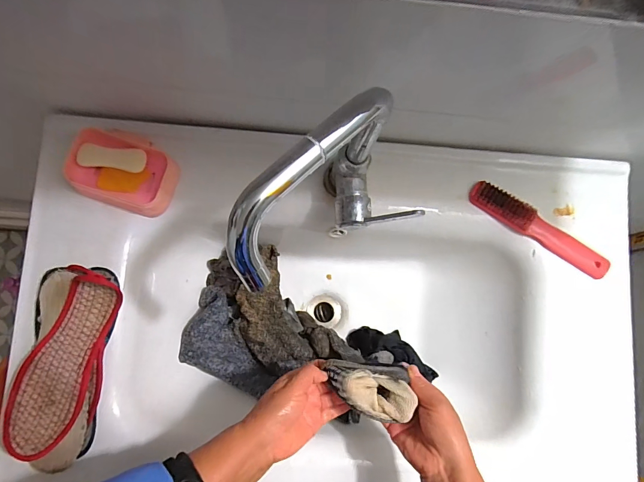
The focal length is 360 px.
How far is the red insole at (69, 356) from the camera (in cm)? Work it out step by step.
Edge pixels: (88, 267), (37, 470)
True span across the view ~ 24.4 cm
Apparent span = sqrt((88 - 37)**2 + (470 - 267)**2) = 209 px
Distance from the camera = focal length * true span / apparent span = 360 * 24.4 / 209 = 42.0 cm
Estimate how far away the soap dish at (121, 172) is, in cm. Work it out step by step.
Edge pixels: (69, 151), (175, 188)
True span across the view ~ 14.3 cm
Apparent span = sqrt((175 - 69)**2 + (188 - 151)**2) = 112 px
Distance from the camera = focal length * true span / apparent span = 360 * 14.3 / 112 = 46.0 cm
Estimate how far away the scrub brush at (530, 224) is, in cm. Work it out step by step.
Edge pixels: (470, 188), (609, 270)
True span across the view ~ 21.8 cm
Apparent span = sqrt((609 - 470)**2 + (270 - 188)**2) = 161 px
Distance from the camera = focal length * true span / apparent span = 360 * 21.8 / 161 = 48.7 cm
